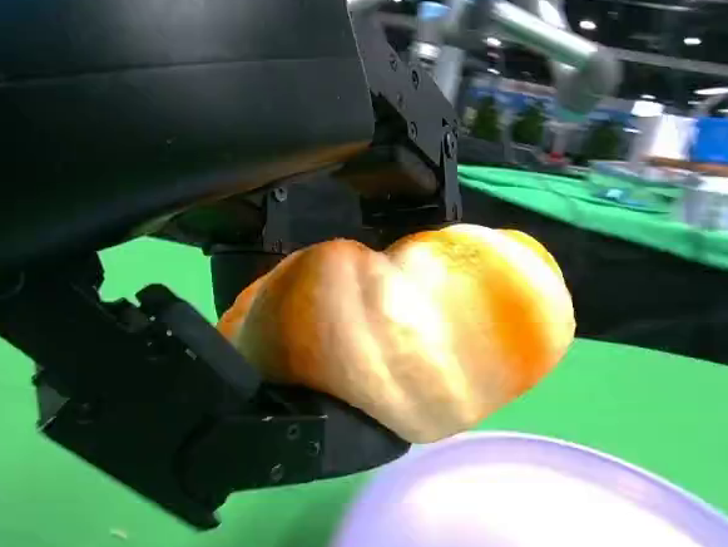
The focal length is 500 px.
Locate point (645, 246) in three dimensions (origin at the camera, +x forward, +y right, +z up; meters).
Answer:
(0.752, 0.441, 0.042)

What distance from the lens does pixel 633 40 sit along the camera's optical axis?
449.2 cm

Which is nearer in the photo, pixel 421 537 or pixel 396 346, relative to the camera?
pixel 396 346

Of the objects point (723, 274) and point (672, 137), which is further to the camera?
point (672, 137)

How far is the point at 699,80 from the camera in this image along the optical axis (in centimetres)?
445.0

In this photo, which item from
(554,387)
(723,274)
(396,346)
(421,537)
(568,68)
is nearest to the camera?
(396,346)

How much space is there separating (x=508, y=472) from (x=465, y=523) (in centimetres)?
4.3

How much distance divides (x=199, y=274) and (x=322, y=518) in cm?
32.3

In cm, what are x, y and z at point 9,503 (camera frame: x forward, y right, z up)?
(20.3, -14.4, -9.4)

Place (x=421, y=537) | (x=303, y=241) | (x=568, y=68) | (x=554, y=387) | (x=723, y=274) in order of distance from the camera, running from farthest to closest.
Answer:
1. (x=568, y=68)
2. (x=303, y=241)
3. (x=723, y=274)
4. (x=554, y=387)
5. (x=421, y=537)

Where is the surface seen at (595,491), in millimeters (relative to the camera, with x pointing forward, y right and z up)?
(241, 117, -111)

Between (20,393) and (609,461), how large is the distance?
0.315 metres

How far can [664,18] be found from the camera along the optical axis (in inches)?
172.90

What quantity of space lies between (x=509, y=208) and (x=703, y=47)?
500.8cm

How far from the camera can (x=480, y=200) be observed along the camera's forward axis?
2.575ft

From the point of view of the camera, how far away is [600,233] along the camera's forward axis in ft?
2.496

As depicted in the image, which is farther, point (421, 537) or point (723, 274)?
point (723, 274)

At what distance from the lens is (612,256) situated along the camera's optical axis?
767mm

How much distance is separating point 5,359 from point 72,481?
0.126 meters

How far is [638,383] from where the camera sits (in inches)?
15.42

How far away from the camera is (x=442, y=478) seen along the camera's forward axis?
23.6 cm

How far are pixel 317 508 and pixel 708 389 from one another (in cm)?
35.6

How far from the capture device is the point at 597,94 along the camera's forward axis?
136.4cm
